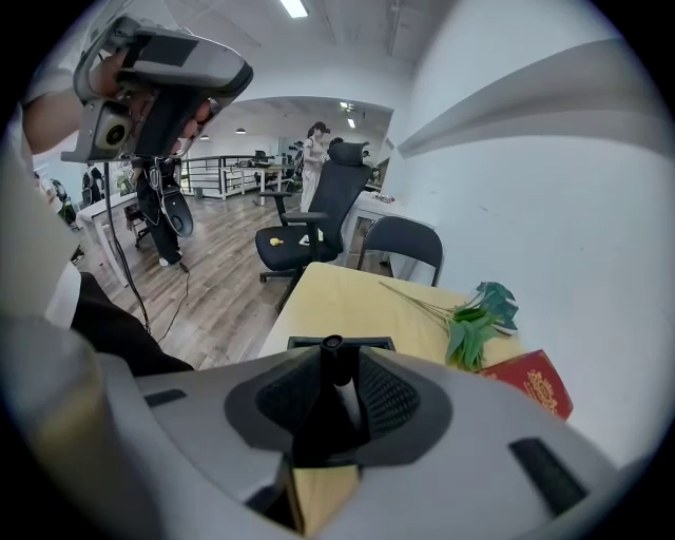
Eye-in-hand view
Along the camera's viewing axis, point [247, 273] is 1.364 metres out.
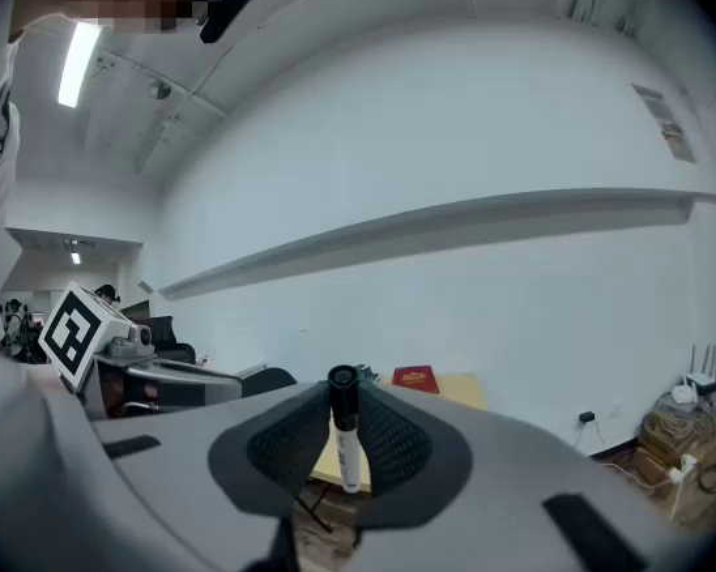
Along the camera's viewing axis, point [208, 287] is 1.550 metres out.
